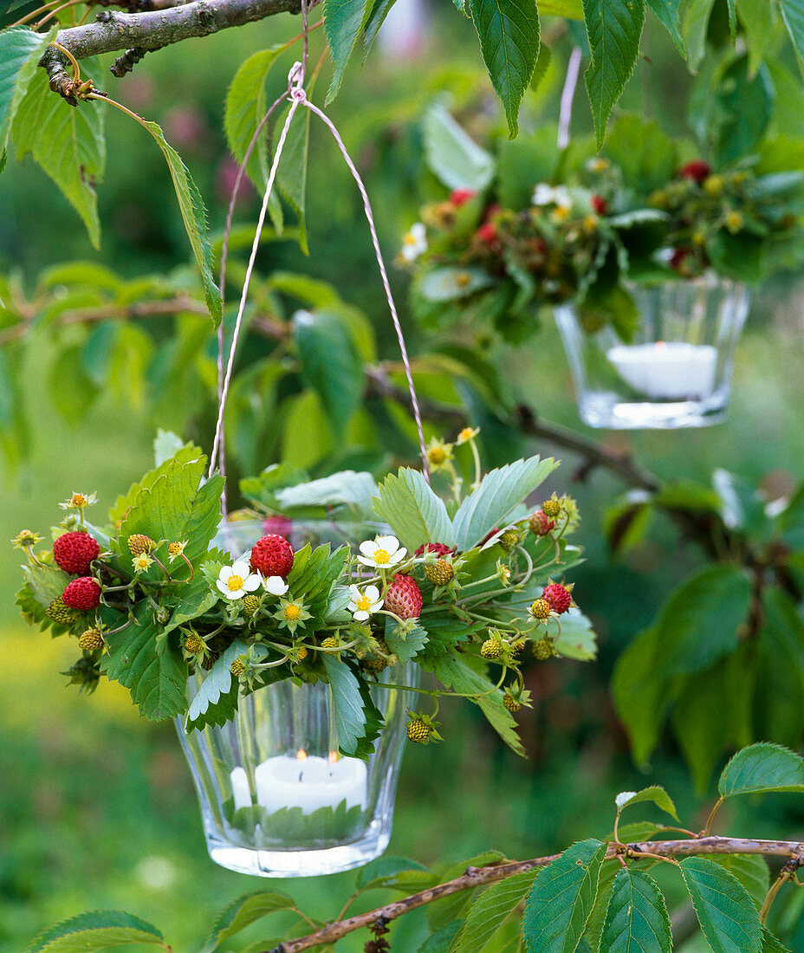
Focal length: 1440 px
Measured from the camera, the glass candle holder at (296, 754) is 0.477 meters away.
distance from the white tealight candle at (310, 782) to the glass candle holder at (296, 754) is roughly 0.012 meters
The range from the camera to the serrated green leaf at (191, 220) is 0.428 meters.
